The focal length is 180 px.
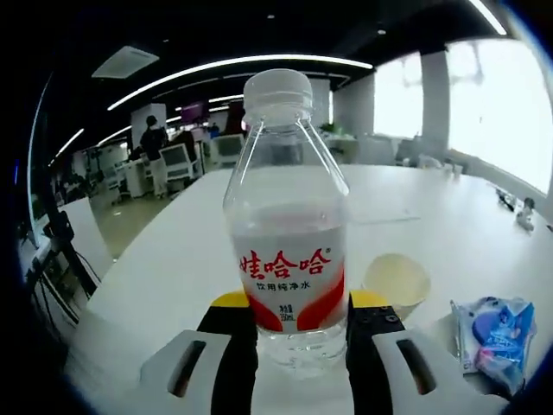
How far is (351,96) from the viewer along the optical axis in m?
4.873

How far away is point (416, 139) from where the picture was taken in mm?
1880

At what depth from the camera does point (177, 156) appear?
218.5 cm

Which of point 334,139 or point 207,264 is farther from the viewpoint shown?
point 334,139

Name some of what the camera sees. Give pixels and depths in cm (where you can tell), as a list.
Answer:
- white table [173,268]: 25.6 cm
- water bottle [286,225]
- blue snack packet [494,336]

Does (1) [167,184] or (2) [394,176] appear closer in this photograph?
(2) [394,176]

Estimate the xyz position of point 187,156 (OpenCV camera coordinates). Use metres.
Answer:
(-1.525, -0.794, 2.232)

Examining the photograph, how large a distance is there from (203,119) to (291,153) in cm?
357.7

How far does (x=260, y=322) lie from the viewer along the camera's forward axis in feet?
0.255

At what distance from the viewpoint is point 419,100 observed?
7.284ft

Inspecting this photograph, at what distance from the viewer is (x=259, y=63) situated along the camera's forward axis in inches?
135.73

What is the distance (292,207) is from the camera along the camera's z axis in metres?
0.066

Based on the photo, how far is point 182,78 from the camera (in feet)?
10.481

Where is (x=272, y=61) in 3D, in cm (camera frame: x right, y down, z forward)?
(-53.9, -377.2, 343.6)

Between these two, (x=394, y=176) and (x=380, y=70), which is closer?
(x=394, y=176)

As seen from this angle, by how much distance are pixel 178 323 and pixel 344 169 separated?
835 mm

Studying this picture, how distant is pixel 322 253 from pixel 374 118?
4956 mm

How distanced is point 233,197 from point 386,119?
4.515m
